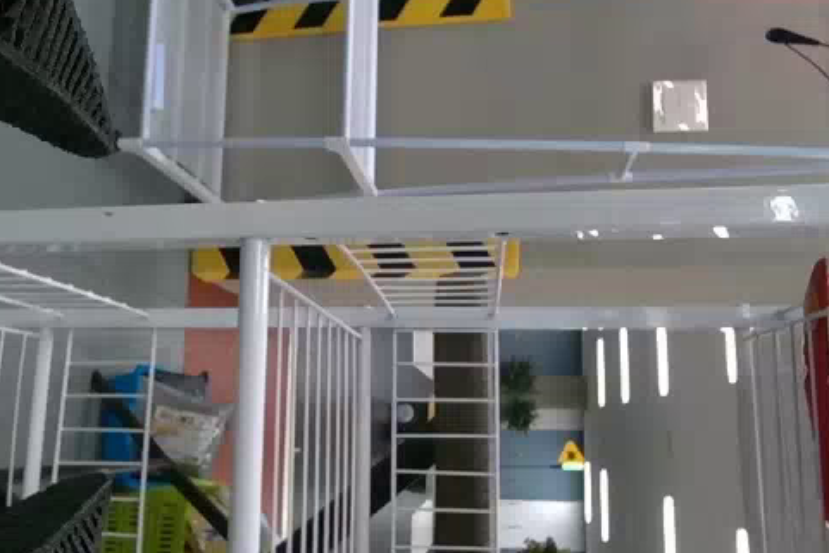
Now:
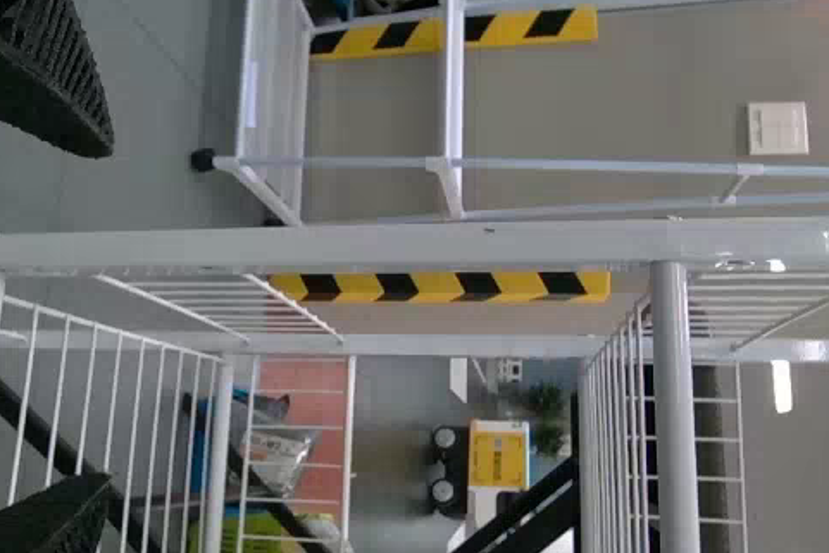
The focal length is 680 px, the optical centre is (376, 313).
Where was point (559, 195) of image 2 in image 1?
[478, 173]
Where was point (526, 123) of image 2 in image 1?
[445, 102]
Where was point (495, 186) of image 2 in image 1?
[408, 166]
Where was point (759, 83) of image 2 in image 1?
[663, 62]
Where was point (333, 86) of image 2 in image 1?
[253, 66]
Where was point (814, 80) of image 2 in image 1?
[714, 59]
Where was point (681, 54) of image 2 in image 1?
[592, 33]
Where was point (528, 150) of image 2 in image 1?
[447, 129]
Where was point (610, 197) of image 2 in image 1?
[528, 174]
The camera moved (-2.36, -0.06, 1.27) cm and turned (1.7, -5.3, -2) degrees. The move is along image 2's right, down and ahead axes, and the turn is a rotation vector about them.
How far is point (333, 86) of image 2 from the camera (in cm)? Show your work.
Same point in image 1: (253, 66)
Lens distortion: small
With the camera's turn undone = (253, 66) rotated by (-1.7, 5.3, 2) degrees = (326, 88)
Shift in x = 326 - 333 = -7 px, too small to triangulate
Depth ≈ 179.7 cm
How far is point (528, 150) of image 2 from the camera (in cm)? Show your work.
Same point in image 1: (447, 129)
Lens distortion: small
With the camera's turn undone = (447, 129) rotated by (-1.7, 5.3, 2) degrees = (517, 152)
Shift in x = 517 - 528 = -11 px
Pixels from centre = 517 - 376 = 141 px
Depth = (focal length × move right - pixels from centre × move ahead) / shift = (680 × (-2.36) - 141 × 1.27) / (-11) = (-1604.8 - 179.07) / (-11) = -1783.87 / (-11) = 162.2 cm
